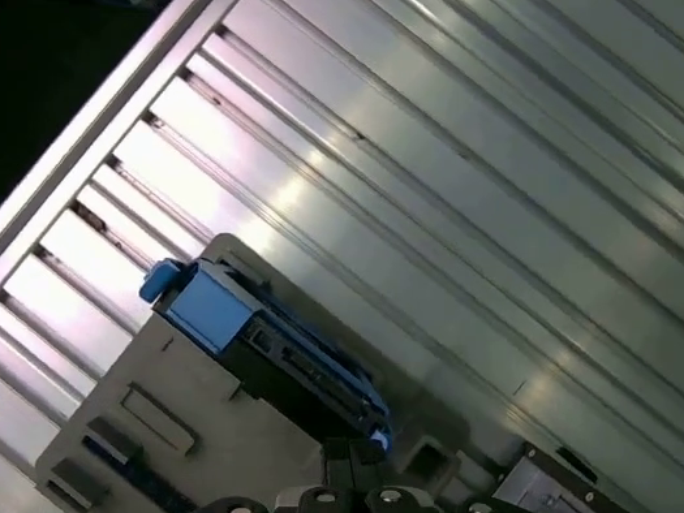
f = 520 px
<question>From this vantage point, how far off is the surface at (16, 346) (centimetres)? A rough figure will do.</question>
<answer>about 34 cm</answer>
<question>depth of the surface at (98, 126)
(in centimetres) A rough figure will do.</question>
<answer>about 35 cm</answer>
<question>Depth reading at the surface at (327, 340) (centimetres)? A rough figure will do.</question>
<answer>about 35 cm</answer>
